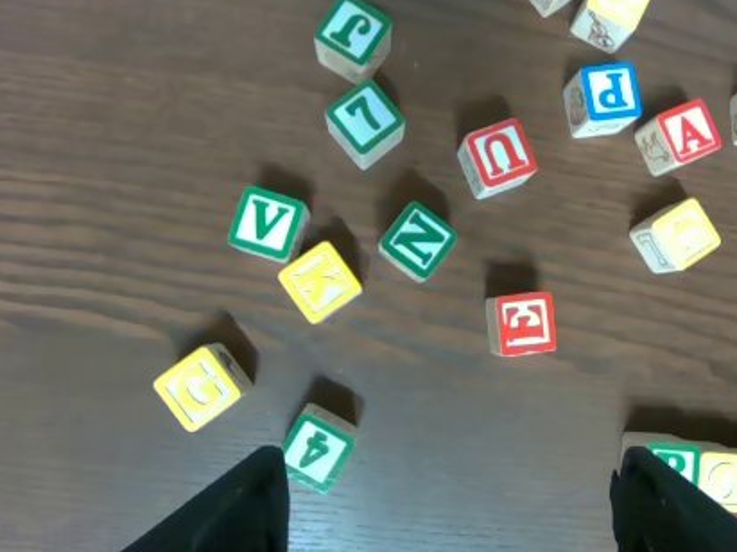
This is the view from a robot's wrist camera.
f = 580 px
### how far is it the point at (133, 273) to the point at (673, 475)
Report lengths in inches. Round it.
12 inches

### how far is it the point at (660, 88) to the point at (70, 95)
Report lengths in inches. Round it.
13 inches

### how far is it the point at (112, 441) to the point at (284, 0)
Report lengths in inches. Round it.
10 inches

### For this image, determine the depth of the point at (660, 88). Report lengths in inches. Round it.
13 inches

### From where this photo was taken, how far away is the point at (284, 0)? Report lengths in inches. Round it.
13 inches

### the depth at the point at (70, 95)? Report lengths in inches. Round it.
13 inches

